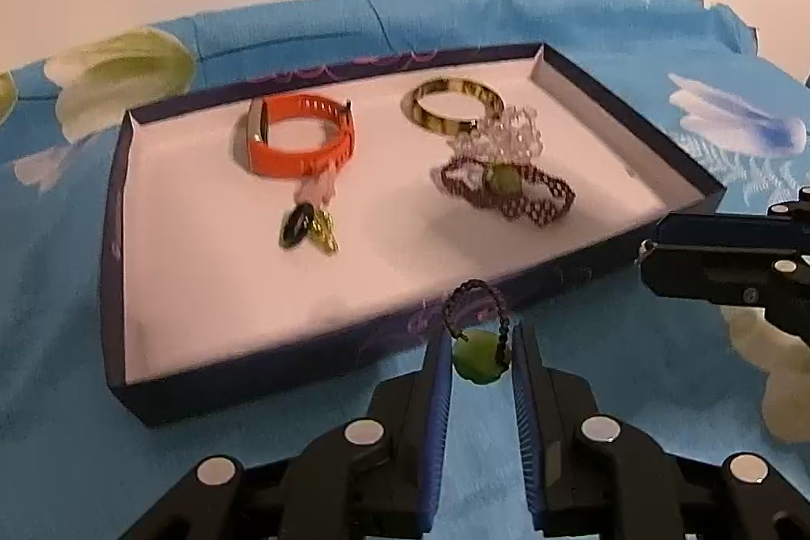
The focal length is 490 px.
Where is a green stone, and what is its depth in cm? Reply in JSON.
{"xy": [475, 362], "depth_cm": 12.5}
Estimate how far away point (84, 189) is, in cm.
21.0
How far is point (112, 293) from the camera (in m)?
0.147
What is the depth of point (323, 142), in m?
0.269
